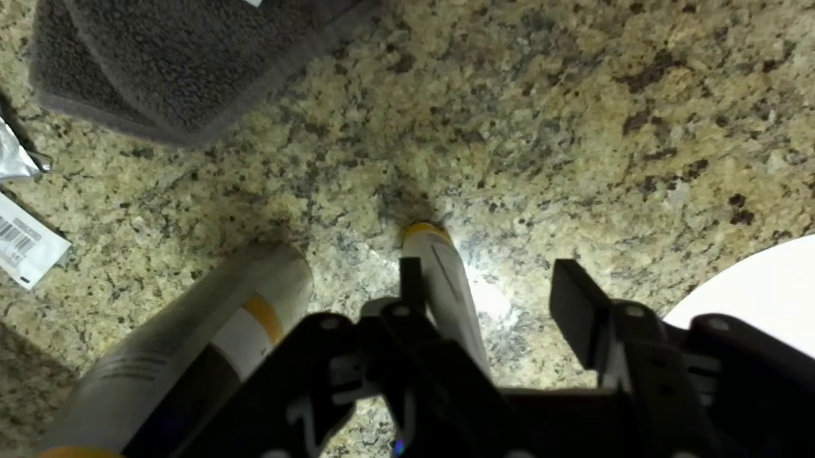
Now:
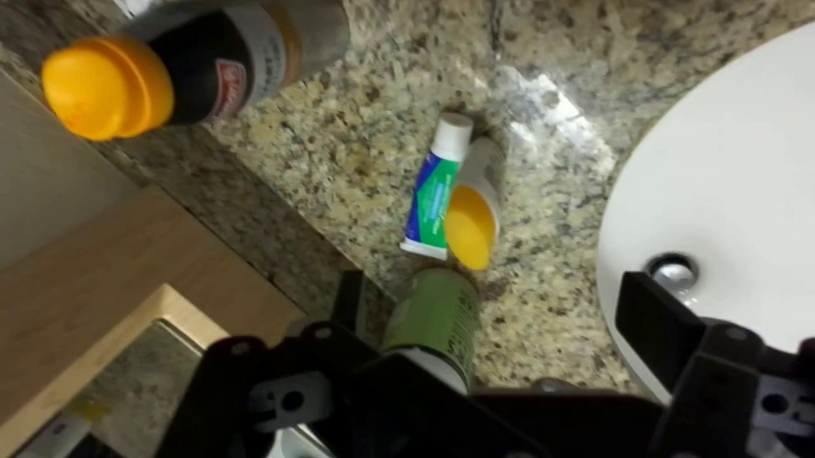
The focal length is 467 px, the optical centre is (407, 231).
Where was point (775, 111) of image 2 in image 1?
hidden
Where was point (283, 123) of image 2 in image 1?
hidden
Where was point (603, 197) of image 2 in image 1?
hidden
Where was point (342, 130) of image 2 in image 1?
hidden
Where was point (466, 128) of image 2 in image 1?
hidden
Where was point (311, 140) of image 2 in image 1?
hidden
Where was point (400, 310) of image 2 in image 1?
out of view
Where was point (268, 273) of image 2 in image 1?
out of view
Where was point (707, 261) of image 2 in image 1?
out of view
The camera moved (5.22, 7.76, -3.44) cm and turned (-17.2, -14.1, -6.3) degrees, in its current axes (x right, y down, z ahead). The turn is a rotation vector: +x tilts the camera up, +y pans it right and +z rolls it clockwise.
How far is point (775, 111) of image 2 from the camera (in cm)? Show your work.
In image 1: hidden, so can't triangulate
Depth ≈ 27.8 cm
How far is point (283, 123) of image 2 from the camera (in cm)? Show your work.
In image 1: hidden, so can't triangulate
Depth ≈ 36.5 cm
